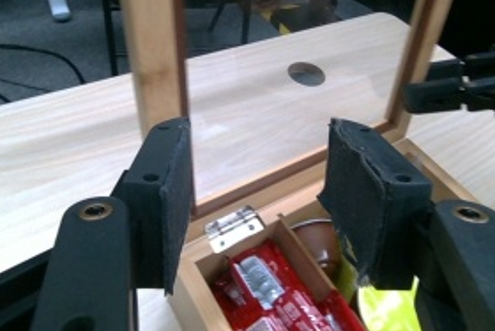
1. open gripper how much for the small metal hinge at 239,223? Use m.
0.018 m.
